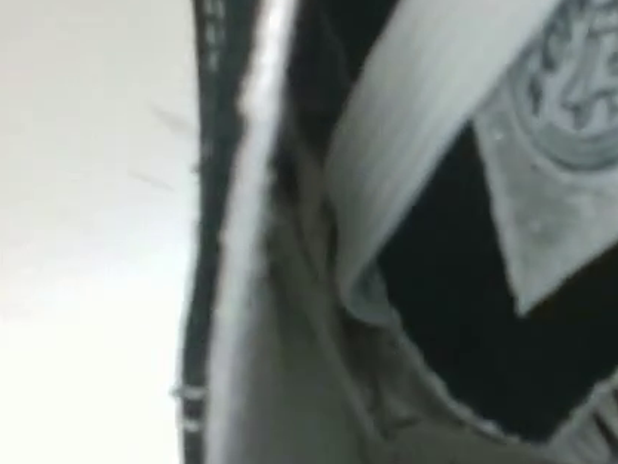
sensor-to-spot at column 183, row 178 distance ... 27.7 cm
the spot at column 97, row 452 distance from viewpoint ... 28.2 cm
estimated depth of the spot at column 17, row 375 ... 28.3 cm
the spot at column 17, row 375 to the spot at column 183, row 178 dist ... 5.3 cm
sensor-to-spot at column 159, row 25 distance ... 27.7 cm
the spot at column 61, row 245 depth (from camera) ... 28.1 cm
depth at the spot at column 62, row 286 ... 28.1 cm
